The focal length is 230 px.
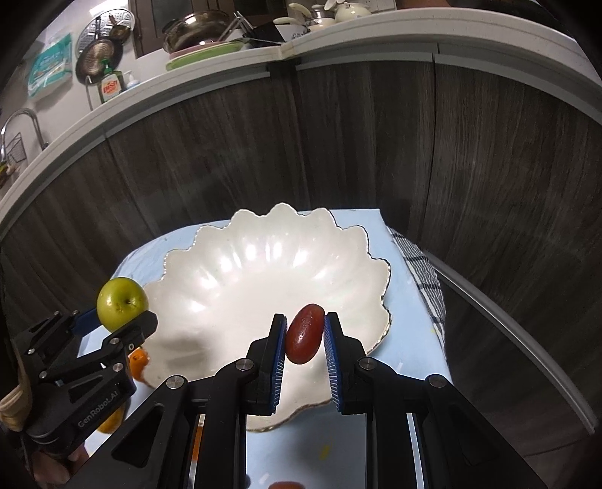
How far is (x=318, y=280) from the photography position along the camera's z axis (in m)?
0.290

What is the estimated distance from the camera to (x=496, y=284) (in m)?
0.254

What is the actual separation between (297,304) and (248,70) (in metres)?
0.502

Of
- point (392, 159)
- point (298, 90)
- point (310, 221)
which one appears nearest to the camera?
point (310, 221)

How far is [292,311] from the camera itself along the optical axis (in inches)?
10.55

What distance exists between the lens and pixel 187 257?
0.296 meters

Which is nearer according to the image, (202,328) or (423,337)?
(423,337)

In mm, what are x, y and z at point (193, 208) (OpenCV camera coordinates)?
(-271, -124, 511)

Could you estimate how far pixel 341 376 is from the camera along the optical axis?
7.1cm

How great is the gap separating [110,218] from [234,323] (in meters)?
0.425

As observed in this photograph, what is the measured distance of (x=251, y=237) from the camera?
32.8cm

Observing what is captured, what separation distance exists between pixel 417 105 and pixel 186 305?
1.364 feet

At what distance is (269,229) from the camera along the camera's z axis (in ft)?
1.065

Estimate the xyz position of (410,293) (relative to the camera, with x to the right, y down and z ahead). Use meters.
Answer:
(0.126, 0.041, 0.256)

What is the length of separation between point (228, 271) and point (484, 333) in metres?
0.440

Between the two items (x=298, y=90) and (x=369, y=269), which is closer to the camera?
(x=369, y=269)

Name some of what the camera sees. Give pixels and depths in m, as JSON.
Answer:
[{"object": "dark red oblong fruit", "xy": [305, 334], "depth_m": 0.104}, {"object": "checked towel", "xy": [425, 278], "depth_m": 0.275}, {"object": "apple", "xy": [121, 299], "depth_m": 0.129}, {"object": "bowl", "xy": [263, 263], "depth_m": 0.325}]

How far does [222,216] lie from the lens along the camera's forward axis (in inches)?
22.33
